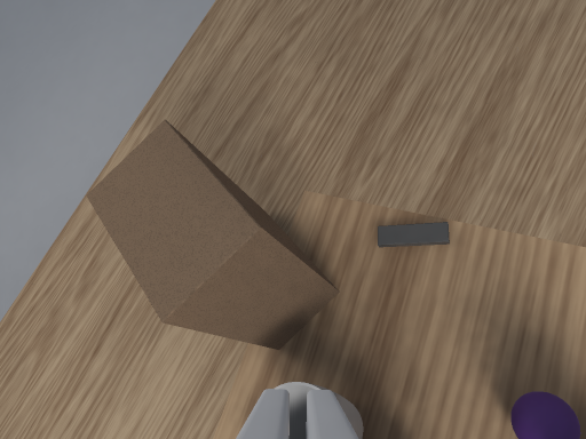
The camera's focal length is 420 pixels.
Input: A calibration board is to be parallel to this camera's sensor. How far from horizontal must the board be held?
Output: about 30 deg
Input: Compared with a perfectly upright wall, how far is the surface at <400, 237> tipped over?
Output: about 88 deg
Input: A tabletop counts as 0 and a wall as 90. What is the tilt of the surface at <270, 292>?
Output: about 90 deg
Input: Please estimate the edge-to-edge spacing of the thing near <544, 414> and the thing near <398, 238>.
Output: about 13 centimeters
